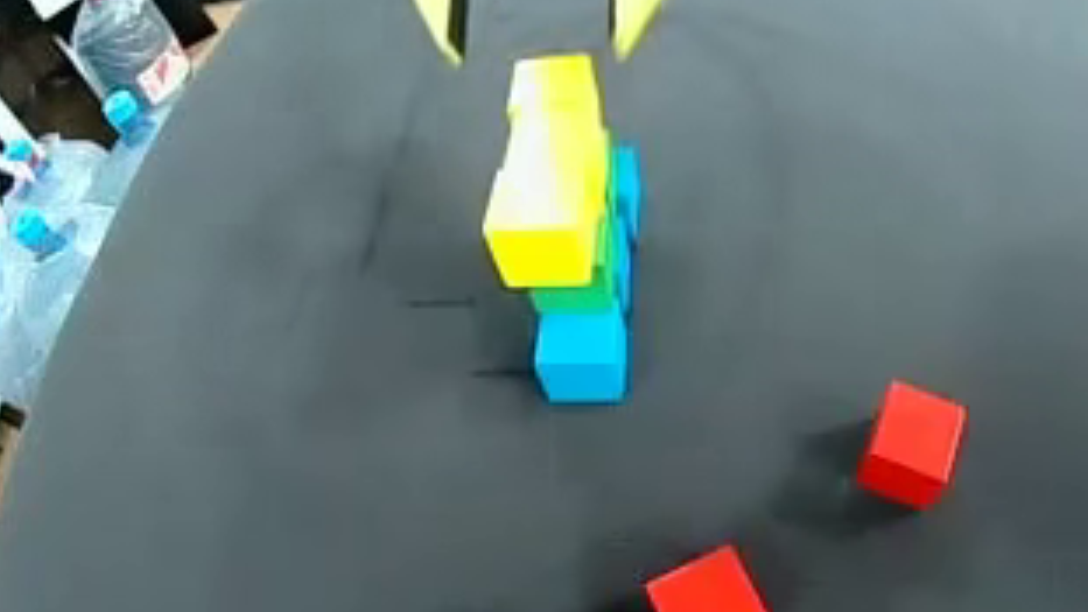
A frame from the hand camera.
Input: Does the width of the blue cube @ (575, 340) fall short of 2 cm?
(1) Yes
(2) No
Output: (2) No
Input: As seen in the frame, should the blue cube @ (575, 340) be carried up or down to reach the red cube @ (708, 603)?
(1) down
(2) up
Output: (1) down
